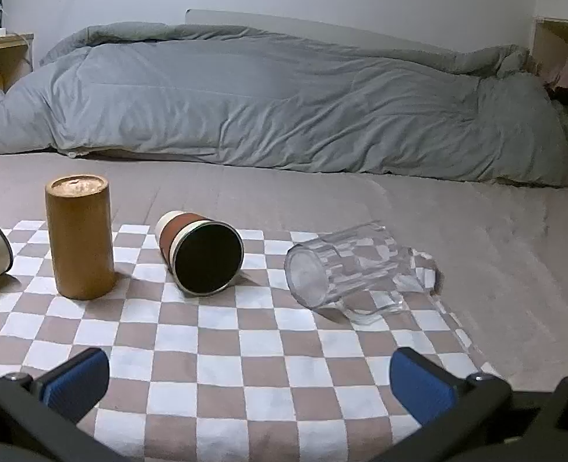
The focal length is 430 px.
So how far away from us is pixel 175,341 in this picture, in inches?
Relative to the camera, pixel 175,341 sits at a depth of 15.5 inches.
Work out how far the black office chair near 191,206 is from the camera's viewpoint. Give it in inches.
I can't see the black office chair here.
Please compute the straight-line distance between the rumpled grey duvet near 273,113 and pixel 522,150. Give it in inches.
As the crow flies, the rumpled grey duvet near 273,113 to pixel 522,150 is 32.2 inches.
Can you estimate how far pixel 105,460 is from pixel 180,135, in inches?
Taking depth into account, pixel 180,135 and pixel 105,460 are 43.3 inches apart.
